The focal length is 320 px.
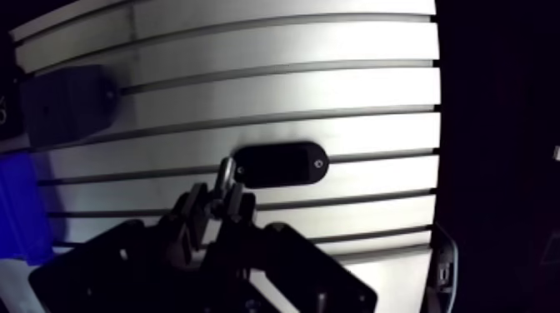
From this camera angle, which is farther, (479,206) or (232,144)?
(479,206)

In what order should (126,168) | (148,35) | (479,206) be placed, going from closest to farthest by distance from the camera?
(148,35) < (126,168) < (479,206)

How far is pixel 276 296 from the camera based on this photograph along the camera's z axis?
1.290 ft

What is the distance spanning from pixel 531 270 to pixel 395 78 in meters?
1.69

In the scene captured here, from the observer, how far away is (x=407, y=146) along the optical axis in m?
0.33

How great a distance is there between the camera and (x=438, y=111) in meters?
0.33

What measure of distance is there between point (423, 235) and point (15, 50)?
0.60 meters

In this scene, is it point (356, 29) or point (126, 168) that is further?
point (126, 168)

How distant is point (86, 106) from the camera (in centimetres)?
28.5

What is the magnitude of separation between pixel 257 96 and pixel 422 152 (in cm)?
19.6

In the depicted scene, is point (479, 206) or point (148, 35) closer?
point (148, 35)

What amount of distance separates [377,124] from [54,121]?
33.8 centimetres

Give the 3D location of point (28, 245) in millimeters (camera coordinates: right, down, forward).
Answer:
(-339, 111, 328)

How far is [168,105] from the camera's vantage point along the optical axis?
327 millimetres

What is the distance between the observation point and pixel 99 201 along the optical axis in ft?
1.21

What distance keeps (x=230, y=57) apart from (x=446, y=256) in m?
0.36

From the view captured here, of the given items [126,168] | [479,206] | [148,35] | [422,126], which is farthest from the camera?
[479,206]

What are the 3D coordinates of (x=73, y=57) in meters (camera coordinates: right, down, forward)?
(-0.245, -0.130, 0.313)

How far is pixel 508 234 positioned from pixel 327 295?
153.7cm

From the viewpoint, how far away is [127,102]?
0.33m

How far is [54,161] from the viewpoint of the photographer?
0.35 meters

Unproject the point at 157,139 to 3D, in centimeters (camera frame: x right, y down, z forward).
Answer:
(-13.3, -2.9, 34.0)

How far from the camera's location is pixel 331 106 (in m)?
0.32
